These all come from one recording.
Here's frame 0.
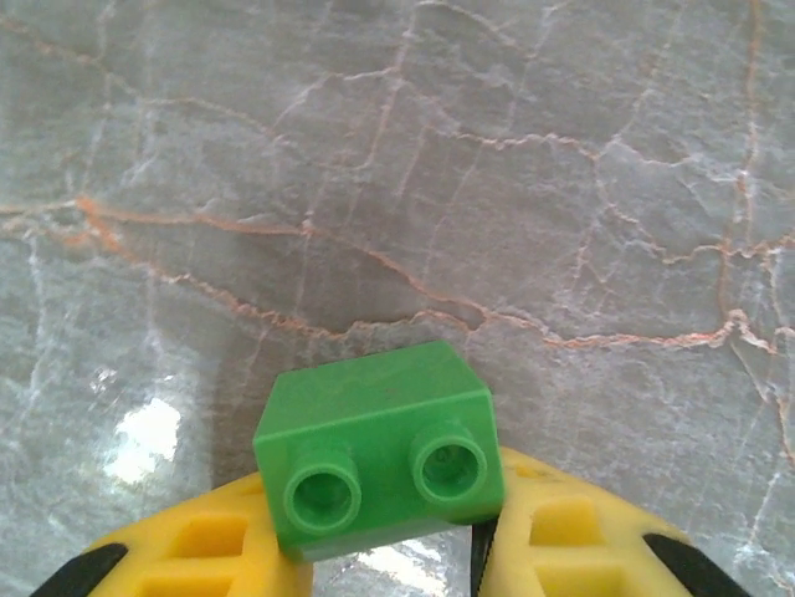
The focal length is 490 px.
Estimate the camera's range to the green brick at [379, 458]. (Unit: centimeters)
6.5 cm
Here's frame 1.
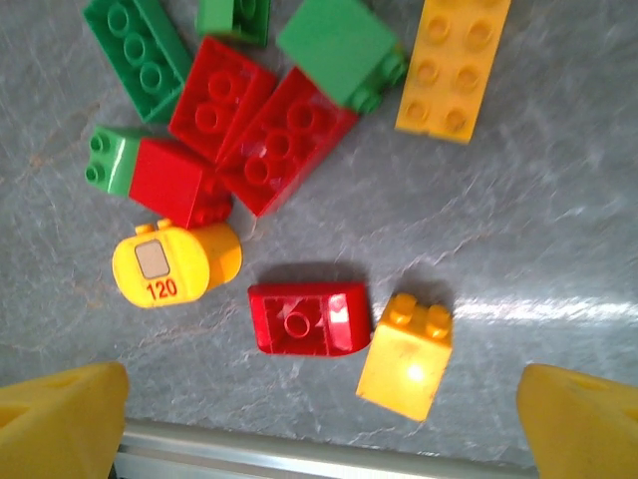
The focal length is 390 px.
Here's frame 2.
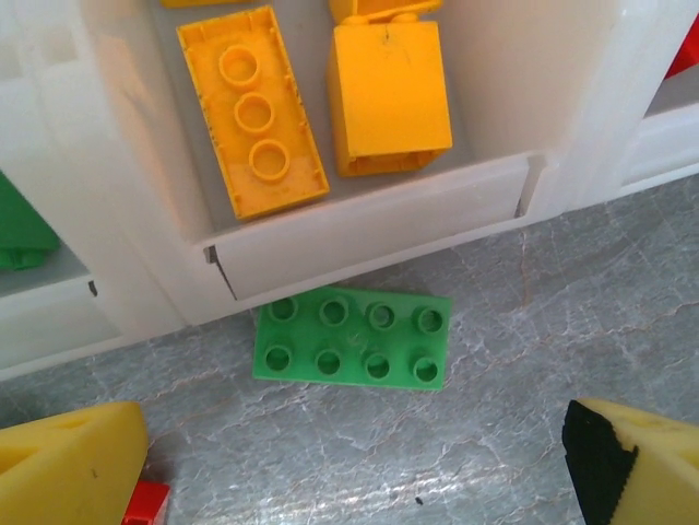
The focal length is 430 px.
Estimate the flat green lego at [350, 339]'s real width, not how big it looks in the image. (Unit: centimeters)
3.1 cm
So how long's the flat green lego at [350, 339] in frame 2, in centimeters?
6.3 cm
